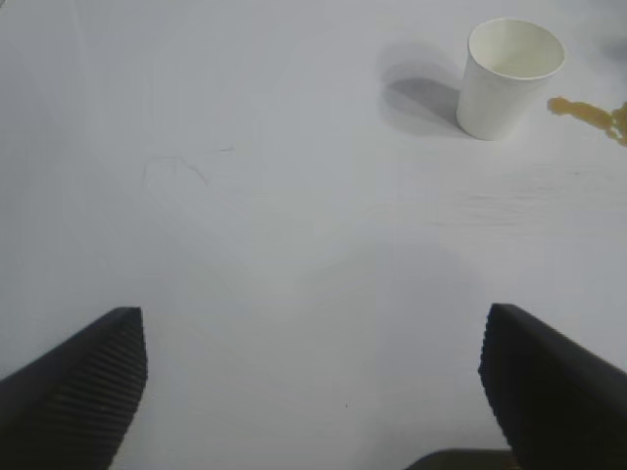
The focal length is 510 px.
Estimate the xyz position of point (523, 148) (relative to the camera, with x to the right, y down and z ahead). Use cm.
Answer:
(17.9, -6.5, 44.5)

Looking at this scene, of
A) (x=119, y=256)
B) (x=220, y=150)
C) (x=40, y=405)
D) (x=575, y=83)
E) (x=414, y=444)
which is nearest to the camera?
(x=40, y=405)

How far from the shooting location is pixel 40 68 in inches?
19.11

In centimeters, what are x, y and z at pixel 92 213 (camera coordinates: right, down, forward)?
(-17.9, -0.6, 40.1)

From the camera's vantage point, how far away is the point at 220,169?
425mm

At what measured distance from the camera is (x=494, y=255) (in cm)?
38.5

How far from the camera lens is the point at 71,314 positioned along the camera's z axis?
35.6cm

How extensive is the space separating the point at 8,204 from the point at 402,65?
36.9cm

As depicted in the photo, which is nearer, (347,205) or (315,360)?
(315,360)

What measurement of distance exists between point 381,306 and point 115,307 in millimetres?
189

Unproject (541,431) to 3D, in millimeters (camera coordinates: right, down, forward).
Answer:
(43, 40, 98)

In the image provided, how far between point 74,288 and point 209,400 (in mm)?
132

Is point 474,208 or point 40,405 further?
point 474,208

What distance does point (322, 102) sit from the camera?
0.469 meters

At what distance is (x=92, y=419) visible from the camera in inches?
3.83

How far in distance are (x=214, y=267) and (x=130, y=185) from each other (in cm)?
10.7

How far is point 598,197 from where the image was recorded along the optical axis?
418 mm

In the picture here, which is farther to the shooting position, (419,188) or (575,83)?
(575,83)

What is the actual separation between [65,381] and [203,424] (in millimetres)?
253

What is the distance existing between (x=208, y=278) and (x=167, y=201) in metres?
0.080

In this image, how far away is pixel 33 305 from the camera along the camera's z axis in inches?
14.17

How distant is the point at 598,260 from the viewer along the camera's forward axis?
15.19 inches

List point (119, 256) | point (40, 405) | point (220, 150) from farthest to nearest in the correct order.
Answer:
1. point (220, 150)
2. point (119, 256)
3. point (40, 405)
